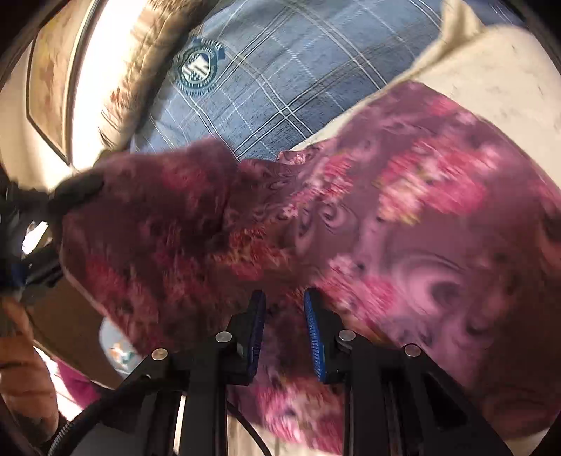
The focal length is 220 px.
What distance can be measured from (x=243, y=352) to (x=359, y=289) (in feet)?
0.218

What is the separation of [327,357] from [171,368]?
60mm

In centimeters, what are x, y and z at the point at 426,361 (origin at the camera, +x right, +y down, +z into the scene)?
(5.4, 4.6, 6.0)

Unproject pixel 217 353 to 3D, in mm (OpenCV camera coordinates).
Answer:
(-25, 43, 73)

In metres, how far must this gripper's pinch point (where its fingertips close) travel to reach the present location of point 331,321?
0.041

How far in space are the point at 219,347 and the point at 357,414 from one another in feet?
0.185

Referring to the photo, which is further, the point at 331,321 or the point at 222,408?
the point at 331,321

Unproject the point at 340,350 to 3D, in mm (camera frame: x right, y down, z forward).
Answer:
(23, 44, 77)

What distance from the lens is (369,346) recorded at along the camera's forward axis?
73mm

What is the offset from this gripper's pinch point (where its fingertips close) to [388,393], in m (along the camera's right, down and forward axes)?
(0.037, 0.019, -0.071)

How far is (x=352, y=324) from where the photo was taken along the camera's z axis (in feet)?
0.330

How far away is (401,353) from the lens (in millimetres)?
67

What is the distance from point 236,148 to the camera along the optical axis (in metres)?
0.447

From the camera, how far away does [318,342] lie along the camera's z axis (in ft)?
0.271

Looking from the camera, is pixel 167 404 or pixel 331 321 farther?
pixel 331 321

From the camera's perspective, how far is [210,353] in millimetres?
73

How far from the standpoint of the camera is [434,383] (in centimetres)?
5.0

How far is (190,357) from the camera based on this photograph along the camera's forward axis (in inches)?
2.87

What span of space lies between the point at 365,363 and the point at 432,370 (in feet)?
0.089

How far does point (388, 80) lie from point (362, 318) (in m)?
0.353

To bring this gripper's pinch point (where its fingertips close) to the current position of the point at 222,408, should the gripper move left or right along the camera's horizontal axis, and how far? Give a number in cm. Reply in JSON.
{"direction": "left", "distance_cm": 2.0}

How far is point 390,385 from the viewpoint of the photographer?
61mm
